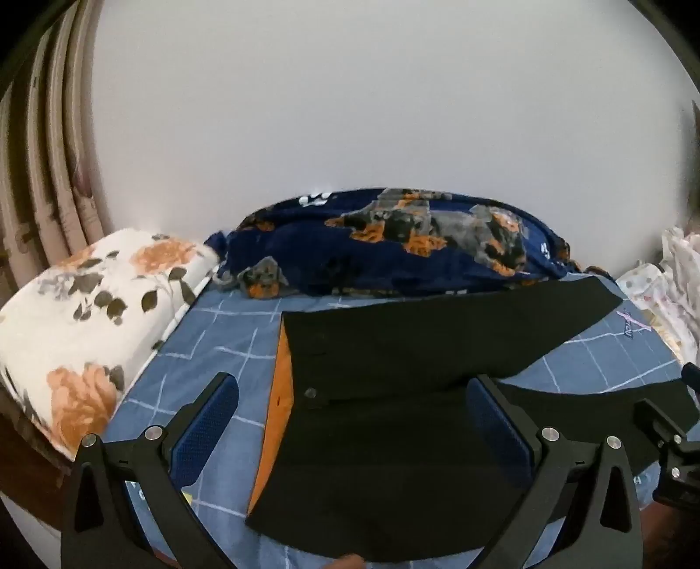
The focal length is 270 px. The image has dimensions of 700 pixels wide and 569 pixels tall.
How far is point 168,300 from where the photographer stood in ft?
1.494

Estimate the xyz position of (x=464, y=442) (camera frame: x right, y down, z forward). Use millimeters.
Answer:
(129, 165, 253)

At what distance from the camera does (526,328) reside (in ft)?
1.367

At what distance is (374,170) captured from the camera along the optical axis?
0.571 meters

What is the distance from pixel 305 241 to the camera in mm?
509

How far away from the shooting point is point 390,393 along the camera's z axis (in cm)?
32.4

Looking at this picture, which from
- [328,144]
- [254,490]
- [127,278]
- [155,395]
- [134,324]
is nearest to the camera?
[254,490]

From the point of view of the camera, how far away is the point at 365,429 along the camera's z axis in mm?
284

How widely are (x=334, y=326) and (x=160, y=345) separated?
342 millimetres

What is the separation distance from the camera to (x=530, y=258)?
1.613 ft

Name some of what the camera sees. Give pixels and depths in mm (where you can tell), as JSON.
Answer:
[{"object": "white pillow", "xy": [88, 315]}, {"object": "black pants", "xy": [394, 420], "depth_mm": 290}, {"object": "small round button", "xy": [311, 393], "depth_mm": 329}]

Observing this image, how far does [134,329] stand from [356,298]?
0.433m

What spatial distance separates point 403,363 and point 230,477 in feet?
0.890

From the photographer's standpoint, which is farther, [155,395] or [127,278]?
[127,278]

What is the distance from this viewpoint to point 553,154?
49.3cm

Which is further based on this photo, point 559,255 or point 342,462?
point 559,255

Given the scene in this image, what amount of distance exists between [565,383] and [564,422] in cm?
8.9

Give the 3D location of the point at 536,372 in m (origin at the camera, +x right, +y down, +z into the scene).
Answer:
(0.293, 0.119, 0.340)
